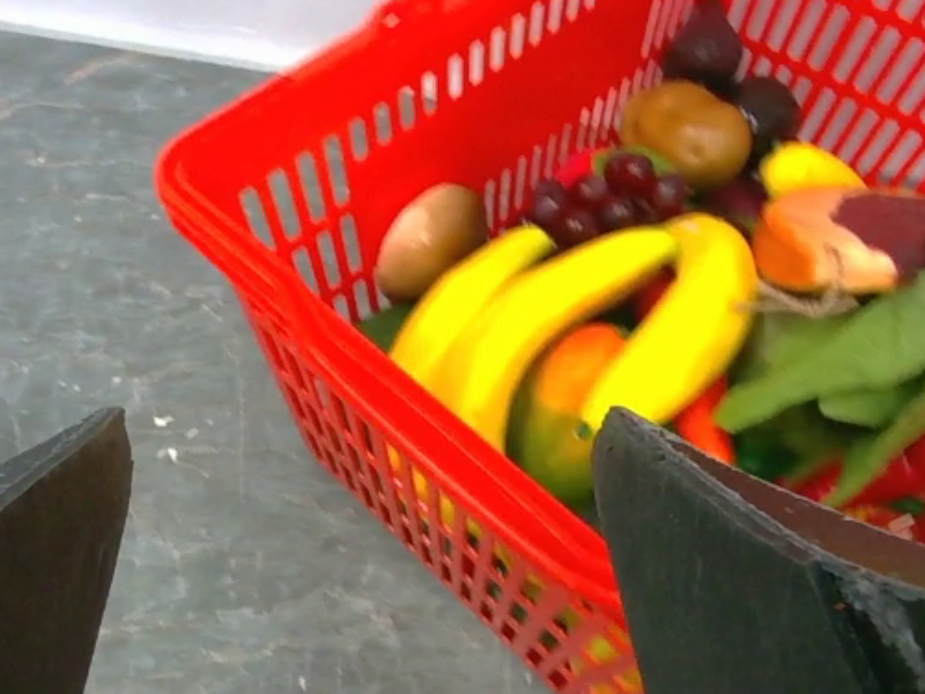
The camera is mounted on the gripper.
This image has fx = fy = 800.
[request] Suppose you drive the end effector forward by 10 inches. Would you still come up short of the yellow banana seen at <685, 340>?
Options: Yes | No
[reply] No
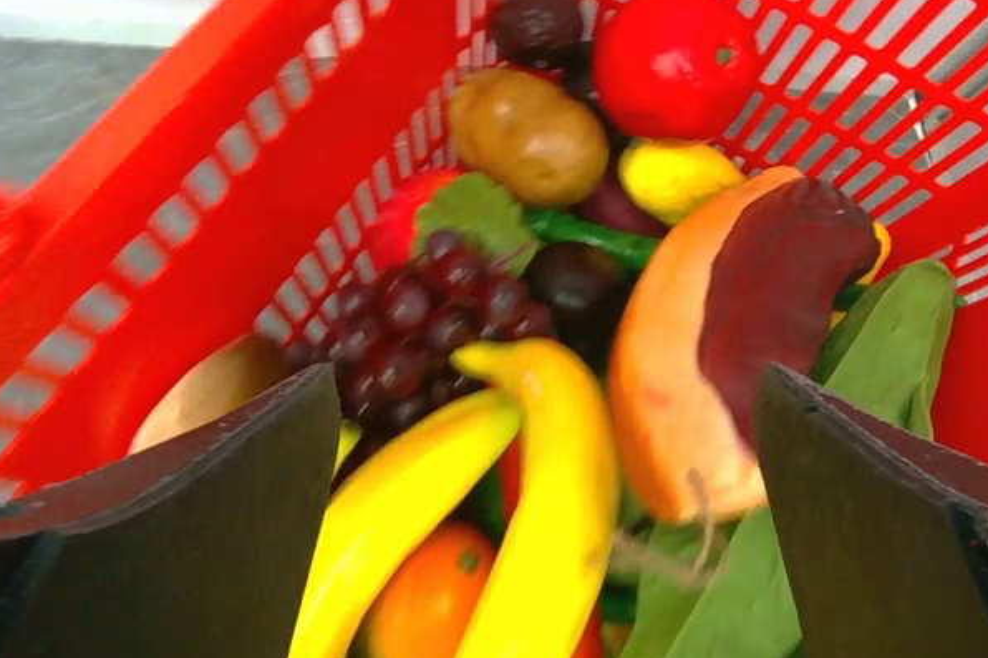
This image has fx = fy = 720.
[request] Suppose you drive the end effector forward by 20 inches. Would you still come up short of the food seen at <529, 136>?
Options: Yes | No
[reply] No
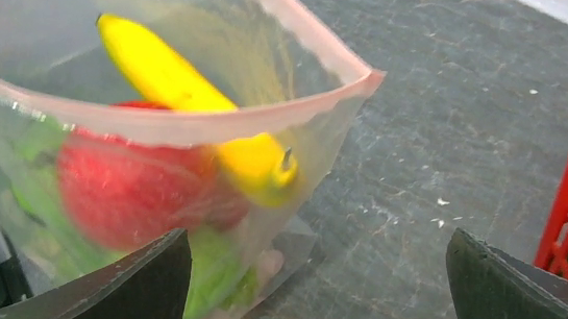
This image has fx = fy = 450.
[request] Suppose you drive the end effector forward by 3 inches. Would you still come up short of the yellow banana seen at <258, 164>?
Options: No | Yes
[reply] No
